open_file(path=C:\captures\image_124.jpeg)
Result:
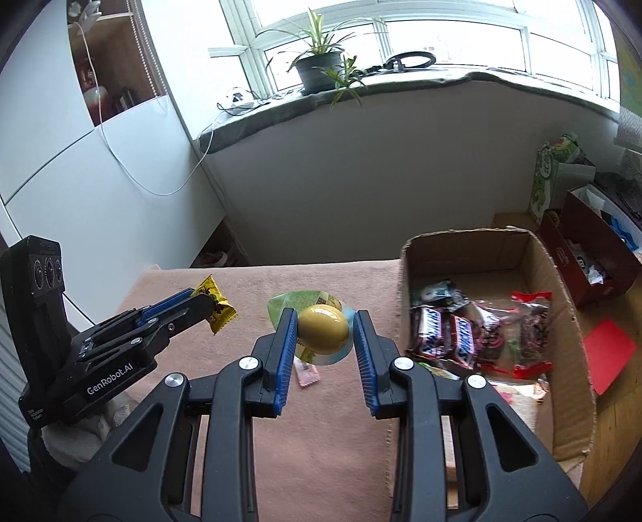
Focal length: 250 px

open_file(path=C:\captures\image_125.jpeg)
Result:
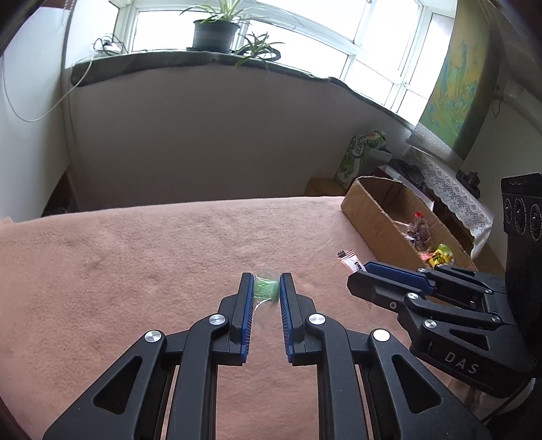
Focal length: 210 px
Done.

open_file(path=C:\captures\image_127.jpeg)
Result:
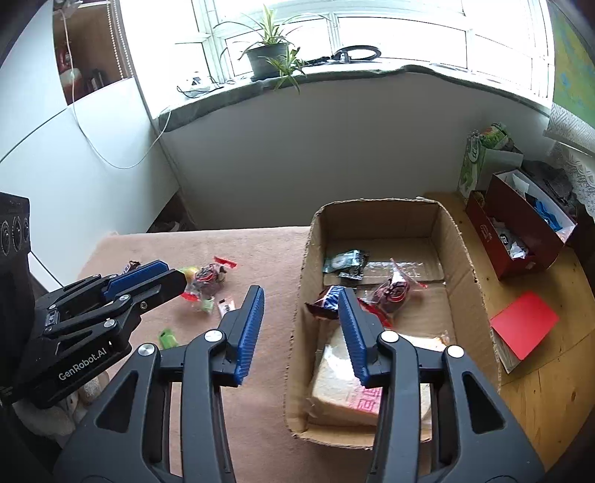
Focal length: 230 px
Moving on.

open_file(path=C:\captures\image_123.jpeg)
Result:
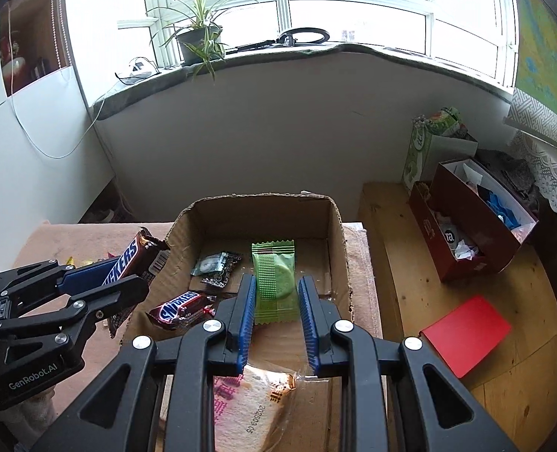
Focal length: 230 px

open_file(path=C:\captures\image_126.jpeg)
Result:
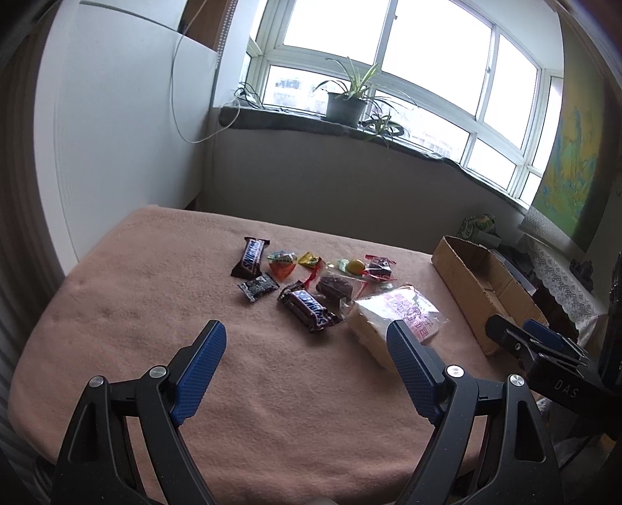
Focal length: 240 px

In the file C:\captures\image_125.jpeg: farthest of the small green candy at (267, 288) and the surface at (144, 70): surface at (144, 70)
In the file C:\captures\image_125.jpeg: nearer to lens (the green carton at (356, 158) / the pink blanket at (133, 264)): pink blanket
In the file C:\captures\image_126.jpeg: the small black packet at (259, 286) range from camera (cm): 28.9
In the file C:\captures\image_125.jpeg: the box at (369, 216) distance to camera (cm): 27.8
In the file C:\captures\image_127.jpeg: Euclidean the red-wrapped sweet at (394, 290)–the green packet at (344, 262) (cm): 7.7
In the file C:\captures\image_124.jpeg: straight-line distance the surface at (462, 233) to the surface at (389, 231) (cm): 57.7
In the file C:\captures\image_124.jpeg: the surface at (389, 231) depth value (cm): 81.5
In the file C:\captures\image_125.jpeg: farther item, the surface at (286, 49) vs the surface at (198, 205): surface at (286, 49)
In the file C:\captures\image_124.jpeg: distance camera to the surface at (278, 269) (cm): 38.4
